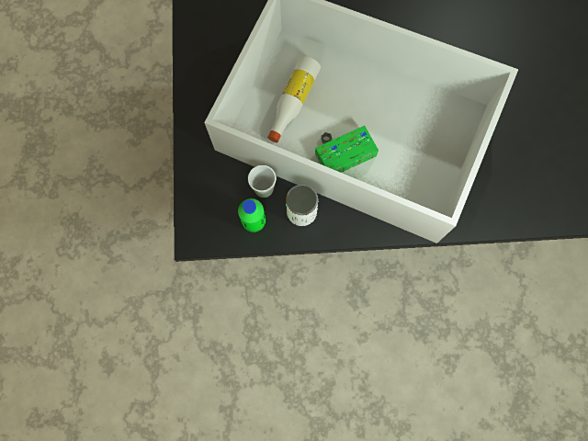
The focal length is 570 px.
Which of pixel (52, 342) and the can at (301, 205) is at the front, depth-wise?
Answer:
the can at (301, 205)
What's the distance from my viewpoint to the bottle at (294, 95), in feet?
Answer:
approximately 4.7 feet
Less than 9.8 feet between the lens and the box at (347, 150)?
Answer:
yes
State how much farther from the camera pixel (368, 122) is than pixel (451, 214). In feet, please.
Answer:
approximately 0.7 feet
